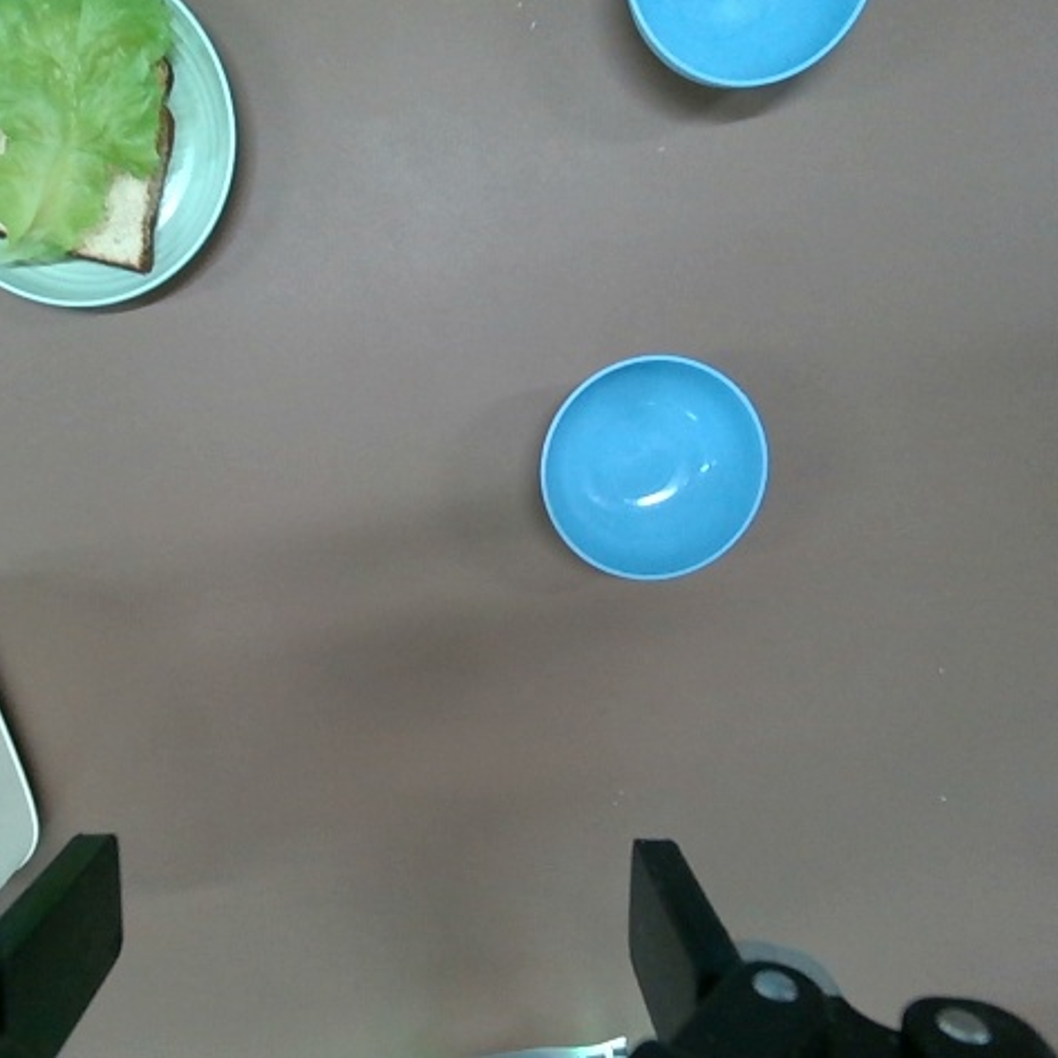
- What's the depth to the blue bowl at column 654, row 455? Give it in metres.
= 0.549
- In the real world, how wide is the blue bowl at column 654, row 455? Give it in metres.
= 0.133
